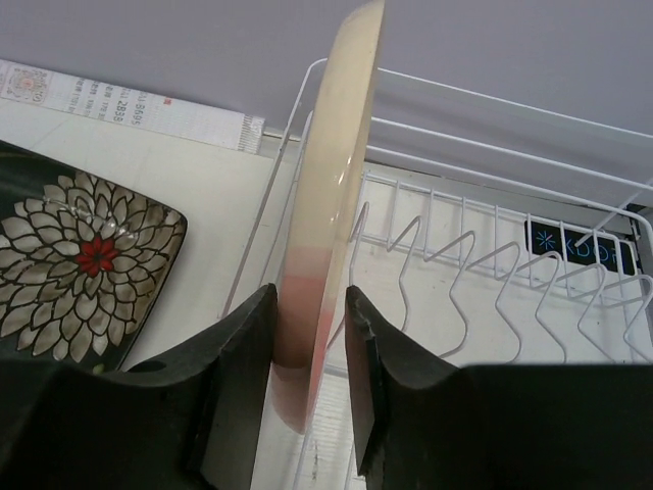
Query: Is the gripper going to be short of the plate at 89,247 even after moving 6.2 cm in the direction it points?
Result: yes
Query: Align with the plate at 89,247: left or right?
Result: left
